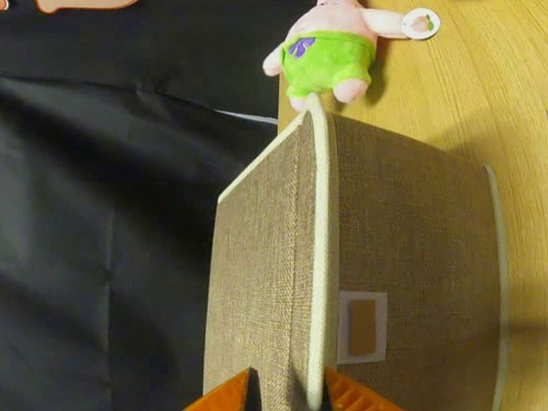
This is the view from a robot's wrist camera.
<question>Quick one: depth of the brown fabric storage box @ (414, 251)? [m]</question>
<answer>Looks like 0.177 metres.</answer>
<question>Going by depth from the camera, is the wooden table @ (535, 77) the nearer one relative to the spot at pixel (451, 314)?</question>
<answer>no</answer>
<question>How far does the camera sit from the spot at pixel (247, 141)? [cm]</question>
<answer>Its depth is about 121.6 centimetres.</answer>
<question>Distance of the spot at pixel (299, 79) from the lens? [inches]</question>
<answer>18.0 inches, roughly.</answer>
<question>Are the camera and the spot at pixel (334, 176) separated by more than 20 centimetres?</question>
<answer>no</answer>
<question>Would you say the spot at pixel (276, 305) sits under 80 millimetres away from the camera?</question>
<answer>no</answer>
